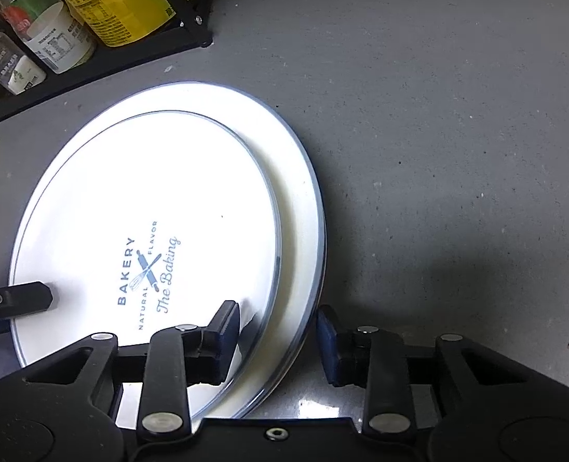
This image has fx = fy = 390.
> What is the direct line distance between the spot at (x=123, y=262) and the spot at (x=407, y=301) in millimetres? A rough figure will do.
142mm.
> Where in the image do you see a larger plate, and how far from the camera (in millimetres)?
(x=298, y=209), 150mm
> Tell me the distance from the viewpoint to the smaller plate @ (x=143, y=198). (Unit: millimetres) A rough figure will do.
186mm.
